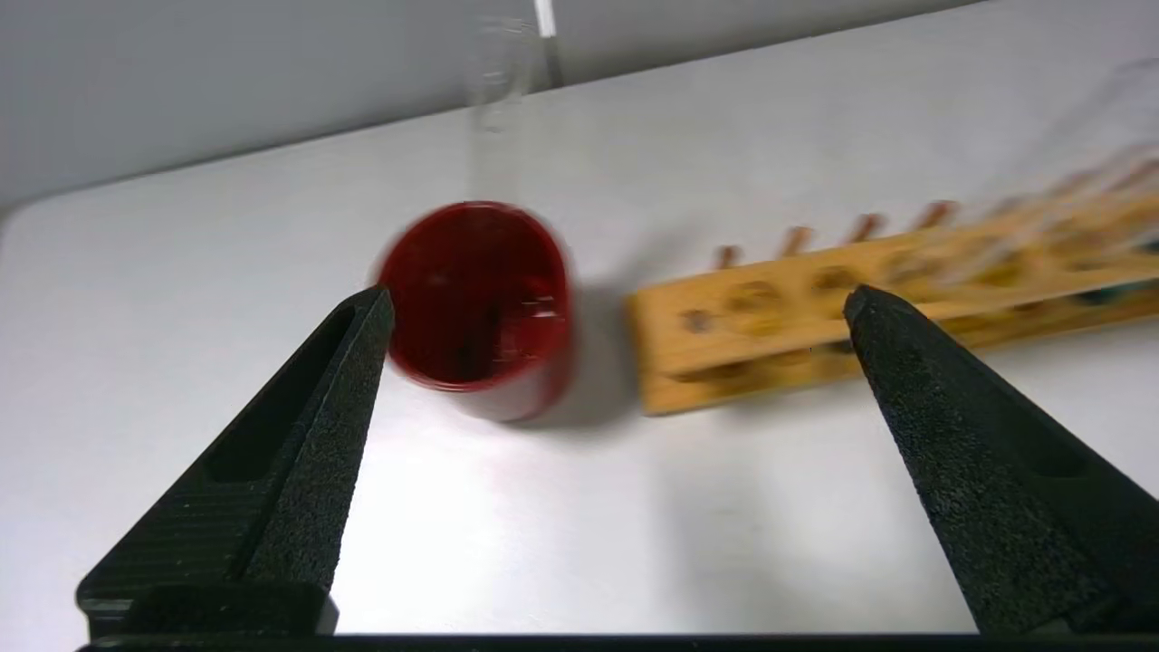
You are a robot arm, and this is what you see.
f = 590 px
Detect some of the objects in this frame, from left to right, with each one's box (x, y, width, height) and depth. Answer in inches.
1. red cup: [378, 201, 195, 220]; 11.8 in
2. wooden test tube rack: [627, 193, 532, 222]; 8.5 in

